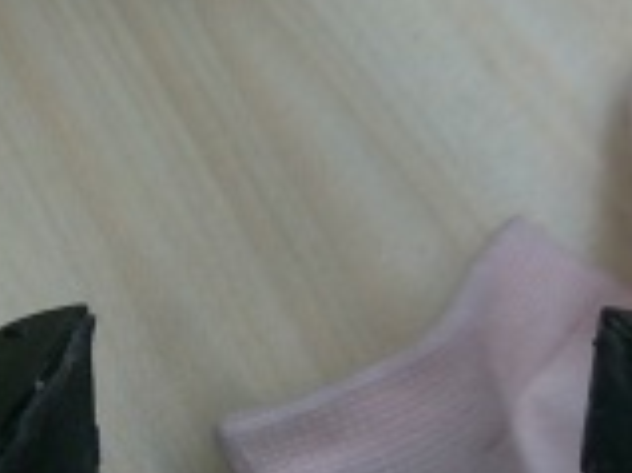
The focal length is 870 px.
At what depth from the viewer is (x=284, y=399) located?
134 millimetres

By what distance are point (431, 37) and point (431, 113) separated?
15mm

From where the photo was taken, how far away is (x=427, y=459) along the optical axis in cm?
13.0

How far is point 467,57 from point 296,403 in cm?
6.8

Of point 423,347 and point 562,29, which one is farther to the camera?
point 562,29

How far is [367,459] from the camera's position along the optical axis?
5.14 inches

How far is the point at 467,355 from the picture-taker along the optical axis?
0.445 feet

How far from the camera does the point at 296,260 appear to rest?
14.3 centimetres

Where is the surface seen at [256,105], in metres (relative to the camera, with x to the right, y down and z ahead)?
(-0.011, -0.023, 0.154)

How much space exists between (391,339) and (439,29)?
0.190 feet

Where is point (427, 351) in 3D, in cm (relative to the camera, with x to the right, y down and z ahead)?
(1.7, 1.8, 13.6)

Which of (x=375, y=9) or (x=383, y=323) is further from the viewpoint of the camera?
(x=375, y=9)

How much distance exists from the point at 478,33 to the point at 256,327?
0.218ft

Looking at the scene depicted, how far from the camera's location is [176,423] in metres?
0.133

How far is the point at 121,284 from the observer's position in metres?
0.142

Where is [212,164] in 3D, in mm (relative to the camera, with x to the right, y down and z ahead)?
(-18, -12, 150)

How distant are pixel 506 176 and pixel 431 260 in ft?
0.065

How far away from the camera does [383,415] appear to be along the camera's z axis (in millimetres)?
133

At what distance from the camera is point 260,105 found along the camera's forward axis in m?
0.154
